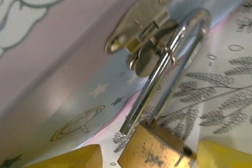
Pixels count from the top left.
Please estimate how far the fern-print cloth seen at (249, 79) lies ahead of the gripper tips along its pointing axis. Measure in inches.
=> 0.7 in
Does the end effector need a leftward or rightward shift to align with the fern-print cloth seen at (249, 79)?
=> right
